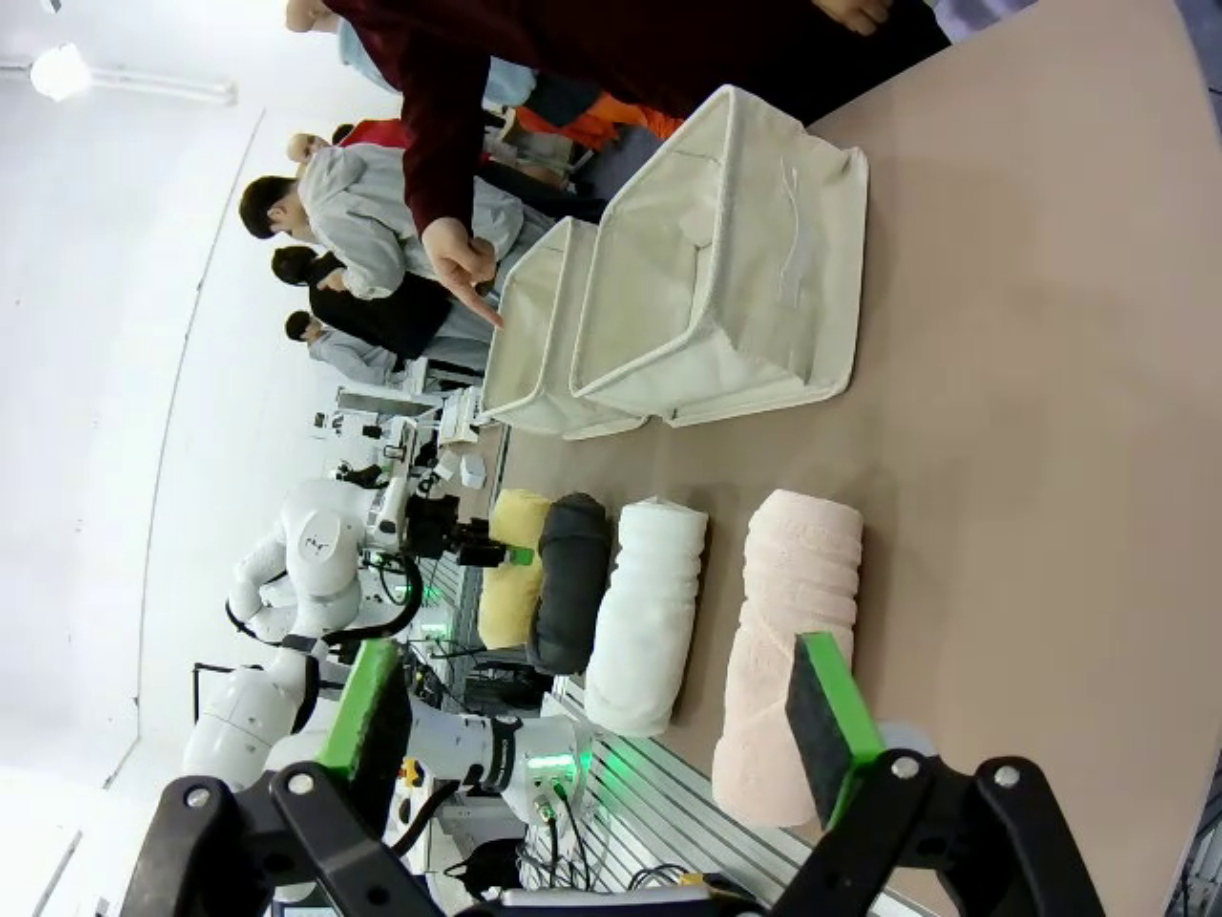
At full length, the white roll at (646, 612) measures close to 21 cm.
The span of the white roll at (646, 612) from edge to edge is 8 cm.
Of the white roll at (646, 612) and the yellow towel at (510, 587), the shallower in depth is the white roll.
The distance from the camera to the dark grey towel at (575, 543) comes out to 78 cm.
